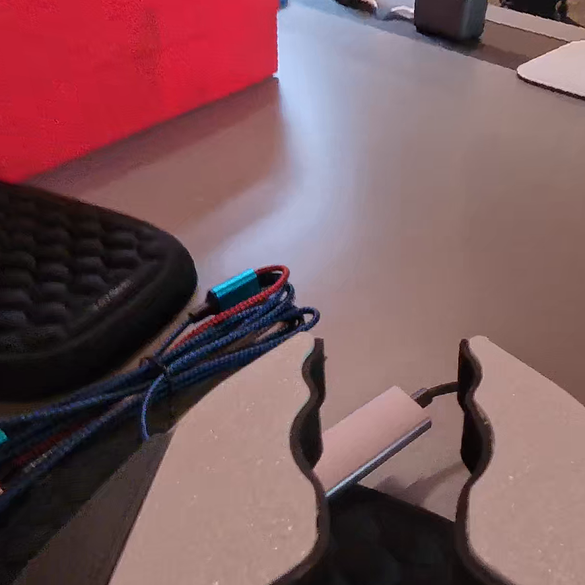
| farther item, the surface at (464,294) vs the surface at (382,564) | the surface at (464,294) |
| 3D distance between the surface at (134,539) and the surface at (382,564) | 4 inches |
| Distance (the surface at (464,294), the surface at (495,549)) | 9 inches |
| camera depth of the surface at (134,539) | 3 inches |
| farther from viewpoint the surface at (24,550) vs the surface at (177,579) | the surface at (24,550) |
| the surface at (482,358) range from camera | 4 inches |
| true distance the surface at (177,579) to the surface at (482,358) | 3 inches |
